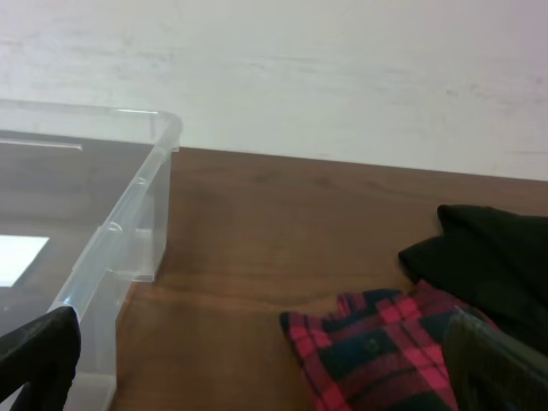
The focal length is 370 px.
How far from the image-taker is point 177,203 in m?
0.463

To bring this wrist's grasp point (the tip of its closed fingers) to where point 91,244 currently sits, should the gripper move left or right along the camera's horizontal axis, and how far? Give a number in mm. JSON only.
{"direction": "left", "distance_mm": 81}

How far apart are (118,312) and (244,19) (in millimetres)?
418

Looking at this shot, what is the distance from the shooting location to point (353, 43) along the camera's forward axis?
21.05 inches

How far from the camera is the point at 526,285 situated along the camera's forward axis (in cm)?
34.4

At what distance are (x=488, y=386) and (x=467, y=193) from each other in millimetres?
550

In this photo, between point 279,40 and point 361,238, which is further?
point 279,40

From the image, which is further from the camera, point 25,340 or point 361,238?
point 361,238

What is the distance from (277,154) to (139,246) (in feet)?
1.149

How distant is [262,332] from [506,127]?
0.532 meters

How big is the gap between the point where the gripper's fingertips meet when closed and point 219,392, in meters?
0.192

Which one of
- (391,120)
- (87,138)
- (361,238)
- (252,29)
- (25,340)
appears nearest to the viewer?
(25,340)

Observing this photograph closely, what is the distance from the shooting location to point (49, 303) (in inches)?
11.57

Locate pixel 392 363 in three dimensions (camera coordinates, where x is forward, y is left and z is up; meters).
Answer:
(0.235, -0.074, -0.099)

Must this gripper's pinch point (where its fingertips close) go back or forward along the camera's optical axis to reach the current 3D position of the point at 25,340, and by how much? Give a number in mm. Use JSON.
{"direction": "back", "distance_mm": 22}

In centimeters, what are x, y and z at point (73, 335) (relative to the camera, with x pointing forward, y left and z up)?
(9.2, 5.1, -3.3)

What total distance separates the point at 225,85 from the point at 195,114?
67mm

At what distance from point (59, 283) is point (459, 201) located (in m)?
0.515

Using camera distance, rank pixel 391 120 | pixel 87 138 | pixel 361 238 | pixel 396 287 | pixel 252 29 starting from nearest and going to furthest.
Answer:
pixel 87 138 < pixel 396 287 < pixel 361 238 < pixel 252 29 < pixel 391 120

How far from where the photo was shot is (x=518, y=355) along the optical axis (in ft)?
0.238

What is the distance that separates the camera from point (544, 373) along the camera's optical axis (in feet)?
0.217

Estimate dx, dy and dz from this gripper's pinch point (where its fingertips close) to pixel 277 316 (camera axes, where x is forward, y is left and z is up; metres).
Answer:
(0.227, -0.007, -0.062)

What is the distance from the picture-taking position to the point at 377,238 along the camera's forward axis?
1.459 ft

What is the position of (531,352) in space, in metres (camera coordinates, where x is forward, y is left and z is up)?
(0.073, -0.050, -0.028)

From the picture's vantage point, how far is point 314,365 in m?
0.249

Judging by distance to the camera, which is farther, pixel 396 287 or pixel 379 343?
pixel 396 287

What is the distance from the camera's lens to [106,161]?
0.341 m
